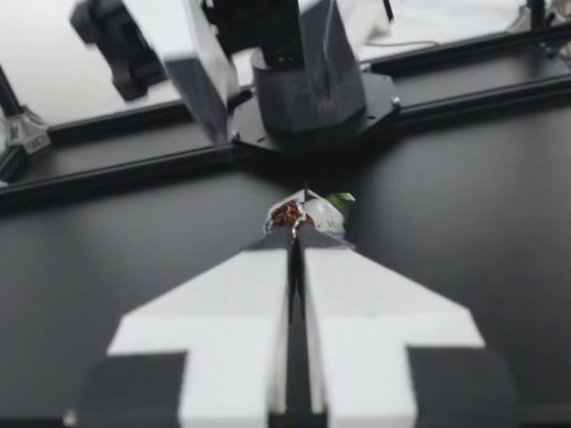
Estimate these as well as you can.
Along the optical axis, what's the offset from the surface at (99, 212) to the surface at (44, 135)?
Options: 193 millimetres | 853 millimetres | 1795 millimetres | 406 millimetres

193 millimetres

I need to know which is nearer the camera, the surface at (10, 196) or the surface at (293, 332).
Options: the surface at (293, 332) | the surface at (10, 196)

the surface at (293, 332)

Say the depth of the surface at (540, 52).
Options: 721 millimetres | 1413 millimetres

721 millimetres

